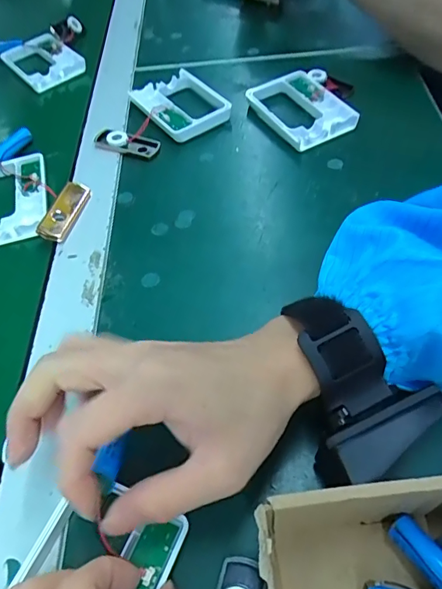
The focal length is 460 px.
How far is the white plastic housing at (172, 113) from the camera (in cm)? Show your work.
Opposite edges: (129, 92), (230, 114)
True size ≈ 10.3 cm
Size in the image = √((230 - 129)² + (114 - 92)²) = 103 px
Distance from the camera = focal length · true size / size in the image = 460 · 10.3 / 103 = 46.0 cm
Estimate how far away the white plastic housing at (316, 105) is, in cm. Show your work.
Opposite edges: (245, 92), (359, 118)
True size ≈ 11.1 cm
Size in the image = √((359 - 245)² + (118 - 92)²) = 117 px
Distance from the camera = focal length · true size / size in the image = 460 · 11.1 / 117 = 43.6 cm
